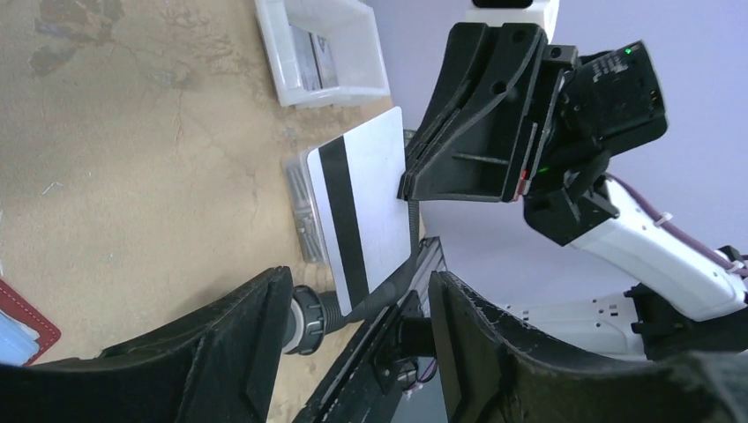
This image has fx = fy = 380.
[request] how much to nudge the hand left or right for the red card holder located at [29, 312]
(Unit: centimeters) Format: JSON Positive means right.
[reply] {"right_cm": -20}
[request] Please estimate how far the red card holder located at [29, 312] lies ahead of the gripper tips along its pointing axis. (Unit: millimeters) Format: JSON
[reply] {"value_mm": 23}
